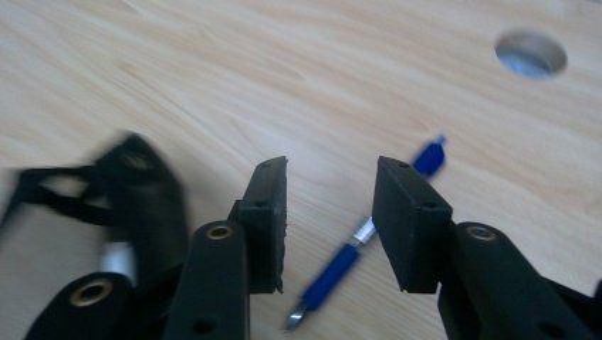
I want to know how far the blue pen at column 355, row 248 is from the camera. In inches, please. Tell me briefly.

6.6 in or so.

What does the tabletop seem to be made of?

Wood

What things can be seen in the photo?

A blue pen, a blurry black object with a strap-like loop, and a black gripper are in view, along with a light tabletop that has a round hole.

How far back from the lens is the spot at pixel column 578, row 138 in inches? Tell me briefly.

Roughly 7.8 in.

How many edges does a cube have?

A cube has twelve edges.

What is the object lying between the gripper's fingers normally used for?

It is normally used for writing.

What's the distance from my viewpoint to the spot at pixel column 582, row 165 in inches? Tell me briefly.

About 7.5 in.

